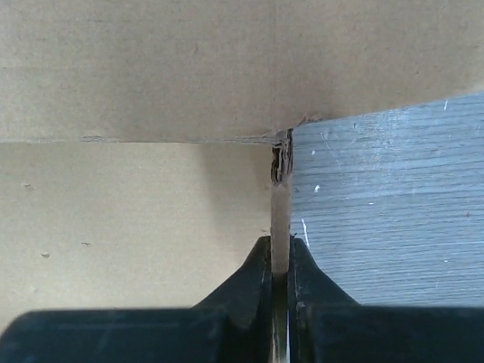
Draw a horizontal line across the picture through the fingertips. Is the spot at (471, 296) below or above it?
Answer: below
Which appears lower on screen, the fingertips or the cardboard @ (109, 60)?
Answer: the fingertips
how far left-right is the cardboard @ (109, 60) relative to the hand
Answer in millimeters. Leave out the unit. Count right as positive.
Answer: -64
